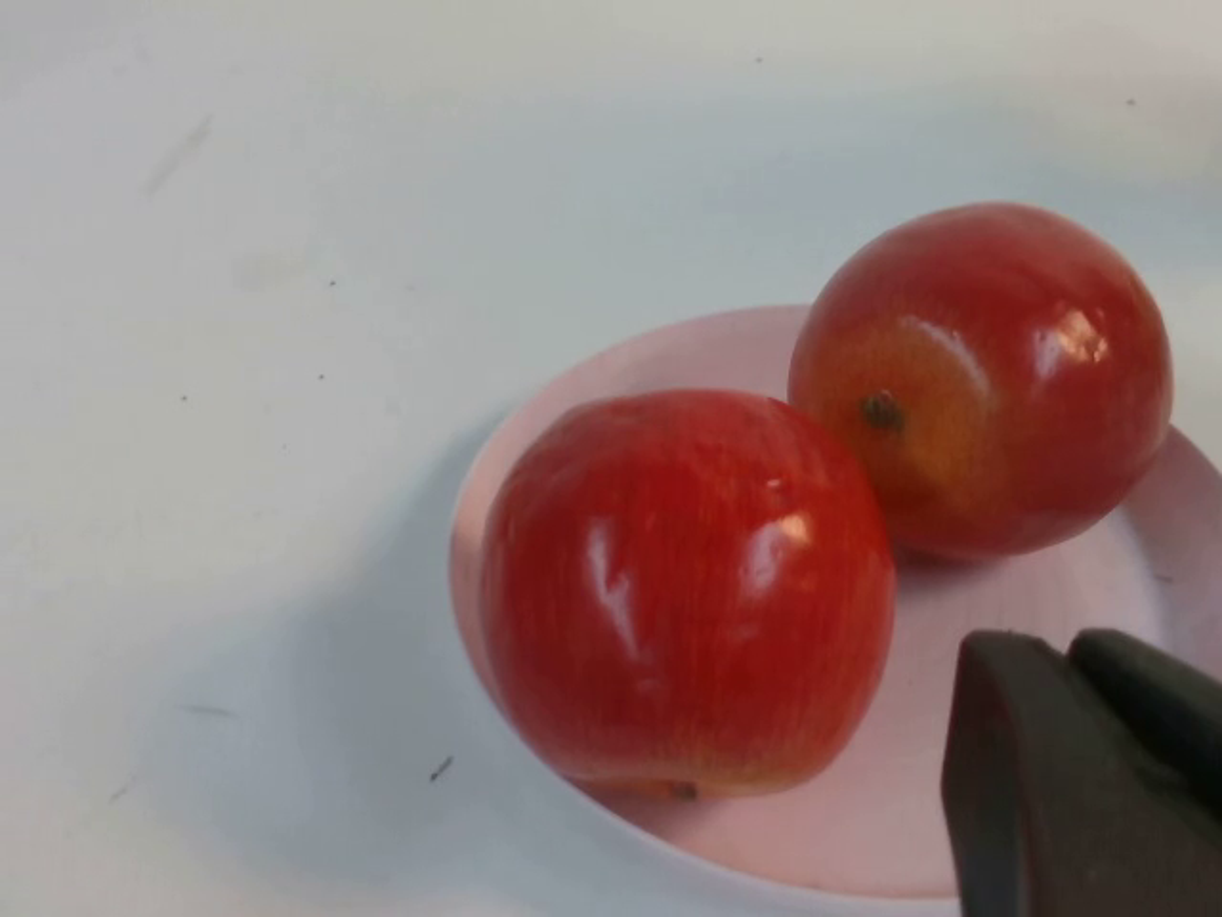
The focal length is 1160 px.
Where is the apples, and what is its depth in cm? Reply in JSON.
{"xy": [688, 583], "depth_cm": 19.1}
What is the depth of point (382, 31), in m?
0.546
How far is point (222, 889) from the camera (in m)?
0.232
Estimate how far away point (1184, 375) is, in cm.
34.1
